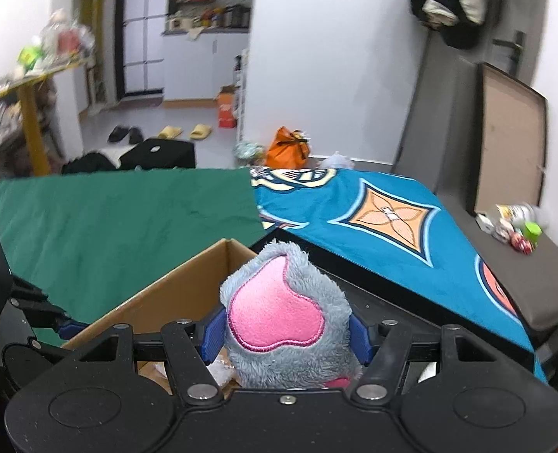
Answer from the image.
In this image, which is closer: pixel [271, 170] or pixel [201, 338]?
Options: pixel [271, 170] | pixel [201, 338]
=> pixel [201, 338]
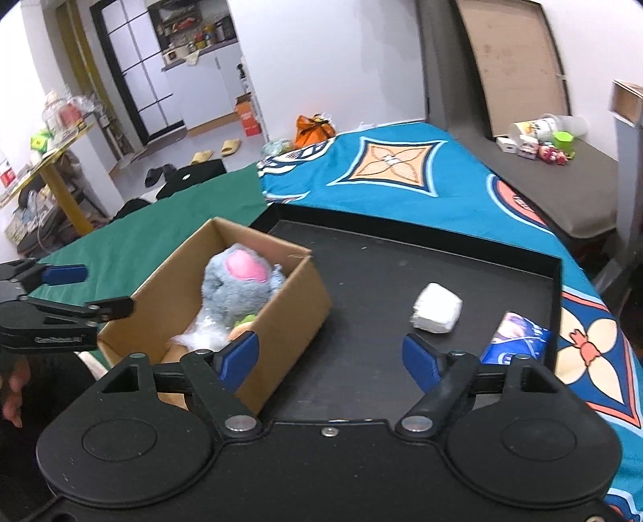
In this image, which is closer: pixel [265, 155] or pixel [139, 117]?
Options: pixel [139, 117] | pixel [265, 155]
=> pixel [265, 155]
